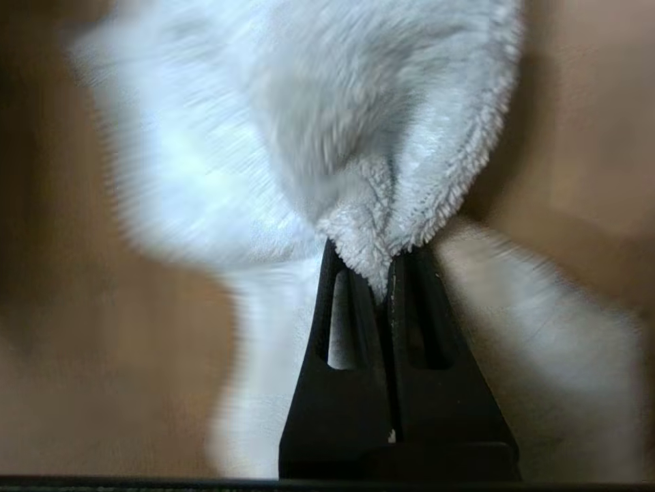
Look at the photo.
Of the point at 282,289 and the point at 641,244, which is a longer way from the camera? The point at 282,289.
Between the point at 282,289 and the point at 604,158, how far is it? 9 centimeters.
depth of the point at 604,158 9 centimeters.
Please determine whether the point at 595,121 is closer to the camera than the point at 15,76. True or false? True.
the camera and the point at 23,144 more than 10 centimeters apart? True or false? True.
